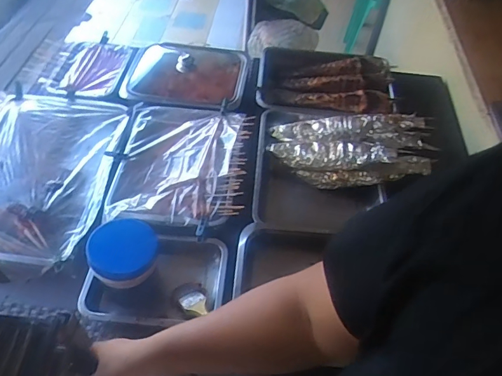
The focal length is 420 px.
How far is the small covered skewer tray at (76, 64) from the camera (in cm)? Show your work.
Edges: (32, 91), (133, 50)
True size ≈ 32.0 cm
Size in the image = √((133 - 32)² + (91 - 50)²) = 109 px
Depth = focal length × true size / size in the image = 420 × 32.0 / 109 = 123.3 cm
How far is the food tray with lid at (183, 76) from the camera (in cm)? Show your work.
Edges: (130, 69), (245, 82)
True size ≈ 34.6 cm
Size in the image = √((245 - 130)² + (82 - 69)²) = 116 px
Depth = focal length × true size / size in the image = 420 × 34.6 / 116 = 125.3 cm
